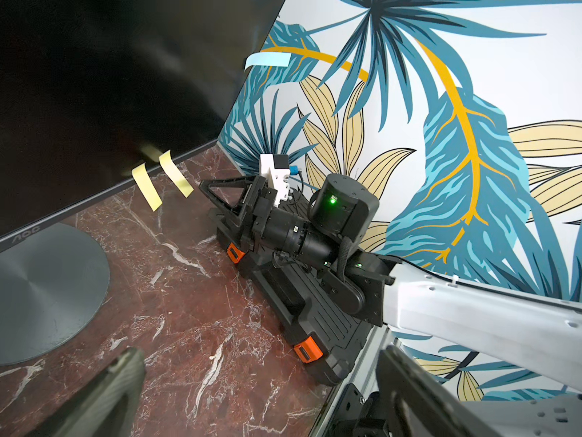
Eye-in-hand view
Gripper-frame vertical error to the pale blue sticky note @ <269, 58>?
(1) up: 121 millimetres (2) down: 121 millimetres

1

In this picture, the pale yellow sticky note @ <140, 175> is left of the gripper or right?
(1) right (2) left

2

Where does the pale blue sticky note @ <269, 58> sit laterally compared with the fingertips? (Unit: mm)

Right: 13 millimetres.

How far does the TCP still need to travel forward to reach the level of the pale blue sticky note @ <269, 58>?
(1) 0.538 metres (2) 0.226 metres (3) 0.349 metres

3

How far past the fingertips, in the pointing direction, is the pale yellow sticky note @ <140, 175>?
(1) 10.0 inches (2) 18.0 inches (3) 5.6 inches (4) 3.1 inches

1

